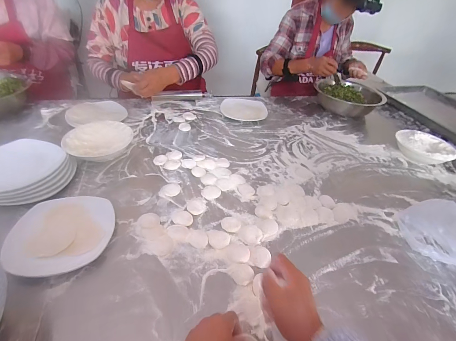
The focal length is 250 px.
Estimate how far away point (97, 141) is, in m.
0.668
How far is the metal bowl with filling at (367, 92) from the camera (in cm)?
105.2
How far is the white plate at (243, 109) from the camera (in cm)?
97.6
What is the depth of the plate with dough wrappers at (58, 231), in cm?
48.5
